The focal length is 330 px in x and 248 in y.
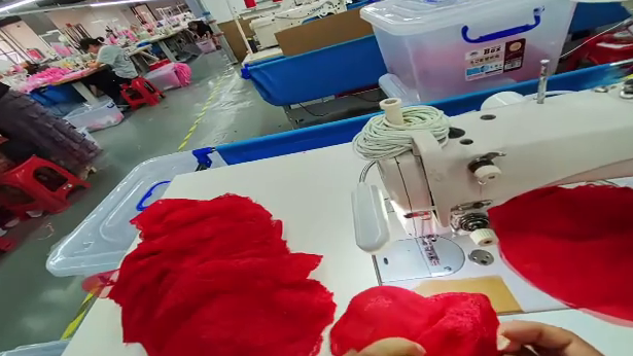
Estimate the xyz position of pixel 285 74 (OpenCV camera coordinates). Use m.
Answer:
(-0.174, -0.740, 1.682)

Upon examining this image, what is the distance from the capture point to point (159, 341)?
1.165 ft

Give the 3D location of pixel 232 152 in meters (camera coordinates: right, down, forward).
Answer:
(-0.231, -0.096, 0.878)

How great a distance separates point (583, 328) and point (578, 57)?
223.8 centimetres

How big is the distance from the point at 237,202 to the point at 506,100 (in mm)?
364

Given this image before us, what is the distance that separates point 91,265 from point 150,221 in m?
0.490

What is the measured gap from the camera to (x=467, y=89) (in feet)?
2.935

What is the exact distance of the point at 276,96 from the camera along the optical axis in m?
1.712

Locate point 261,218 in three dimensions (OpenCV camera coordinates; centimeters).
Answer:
(-7.7, 7.1, 45.3)

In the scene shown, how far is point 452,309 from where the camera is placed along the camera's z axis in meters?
0.282

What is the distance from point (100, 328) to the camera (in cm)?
42.1

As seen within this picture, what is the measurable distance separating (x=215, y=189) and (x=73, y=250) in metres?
0.440

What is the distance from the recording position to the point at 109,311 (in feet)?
1.429

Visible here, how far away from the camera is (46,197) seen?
8.102 feet

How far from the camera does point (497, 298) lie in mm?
356

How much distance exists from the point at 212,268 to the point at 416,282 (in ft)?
0.740

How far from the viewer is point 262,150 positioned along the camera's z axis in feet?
2.889
